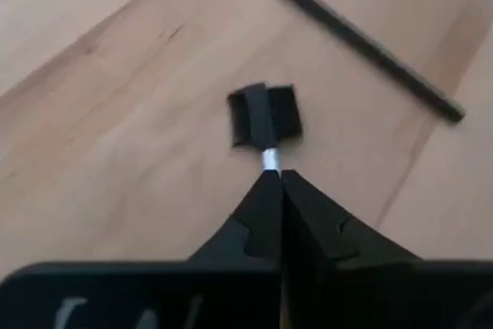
Am I, at my fingertips, closer than 2 cm to the small flat-headed brush at (x=264, y=116)?
Nope
